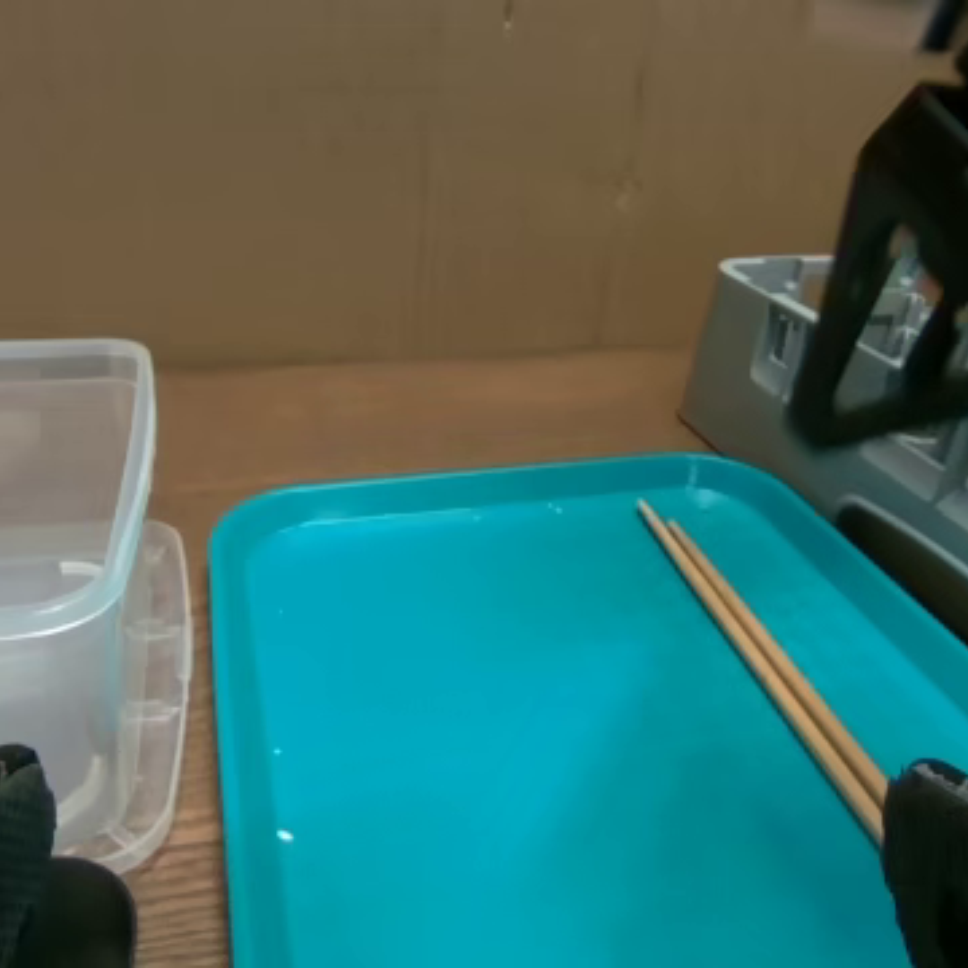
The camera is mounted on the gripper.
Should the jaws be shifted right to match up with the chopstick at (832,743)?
Yes
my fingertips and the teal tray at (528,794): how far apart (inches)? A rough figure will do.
9 inches
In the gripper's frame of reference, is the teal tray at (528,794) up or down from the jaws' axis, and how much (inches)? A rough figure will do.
6 inches down
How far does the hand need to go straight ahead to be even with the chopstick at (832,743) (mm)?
181 millimeters
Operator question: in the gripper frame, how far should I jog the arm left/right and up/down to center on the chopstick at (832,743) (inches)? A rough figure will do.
5 inches right; 6 inches down
